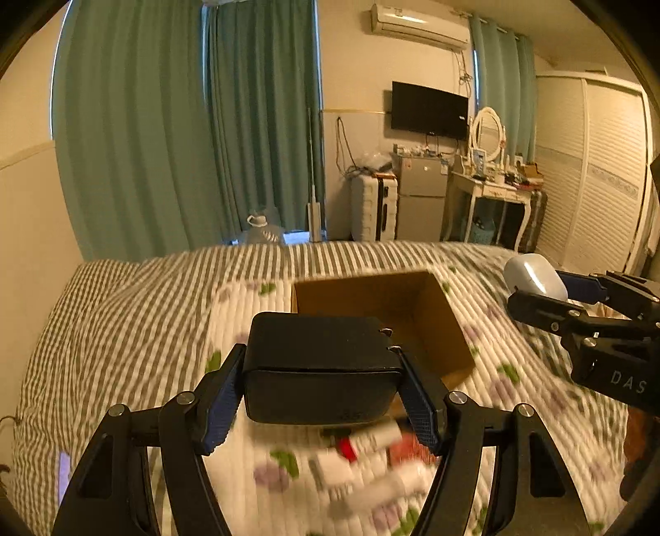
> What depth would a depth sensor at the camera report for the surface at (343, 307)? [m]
The depth is 0.41m.
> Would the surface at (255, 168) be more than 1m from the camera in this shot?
Yes
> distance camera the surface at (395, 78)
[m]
Roughly 1.55m.
